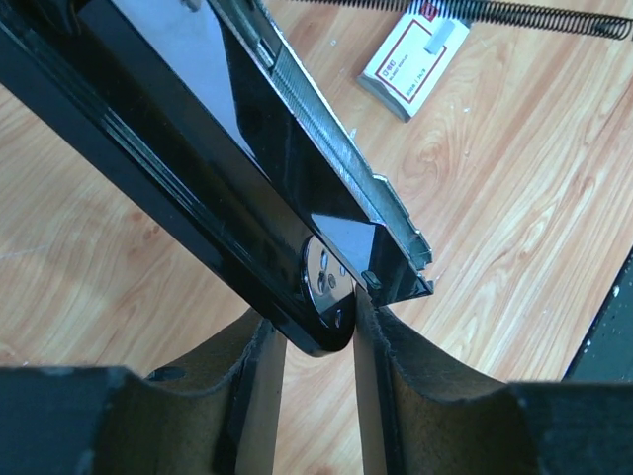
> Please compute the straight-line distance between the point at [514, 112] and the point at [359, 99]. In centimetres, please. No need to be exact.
11 cm
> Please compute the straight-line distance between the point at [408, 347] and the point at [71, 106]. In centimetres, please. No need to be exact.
8 cm
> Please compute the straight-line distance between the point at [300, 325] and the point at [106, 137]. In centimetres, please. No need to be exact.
6 cm
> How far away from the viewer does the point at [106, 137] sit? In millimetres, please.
71 mm
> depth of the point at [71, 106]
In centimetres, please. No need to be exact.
7 cm
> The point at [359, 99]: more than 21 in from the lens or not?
no
